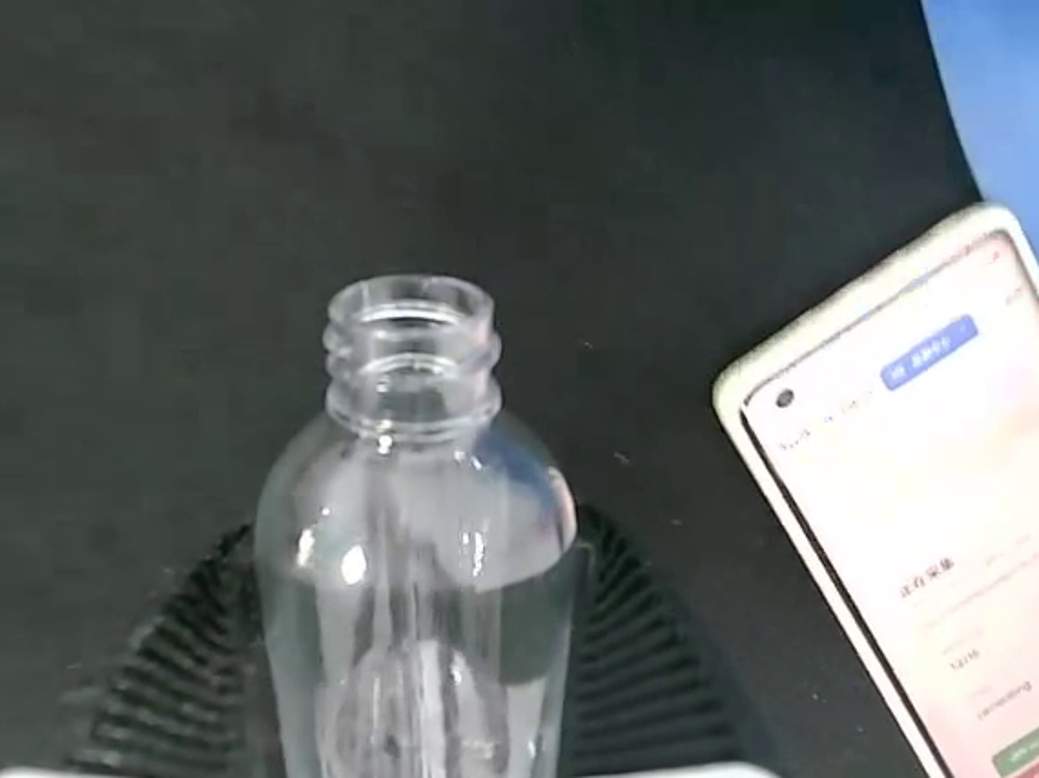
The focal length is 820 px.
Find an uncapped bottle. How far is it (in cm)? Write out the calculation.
Pixel: (418, 618)
Edges: (265, 574), (573, 574)
Span in pixels = 573 − 265 = 308 px
Physical span ≈ 4.4 cm
Distance from the camera = focal length × physical span ÷ span in pixels = 820 × 4.4 ÷ 308 = 11.7 cm
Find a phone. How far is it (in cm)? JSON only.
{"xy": [899, 545], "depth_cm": 19.2}
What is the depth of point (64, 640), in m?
0.192
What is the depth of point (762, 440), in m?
0.186
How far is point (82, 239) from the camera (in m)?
0.173
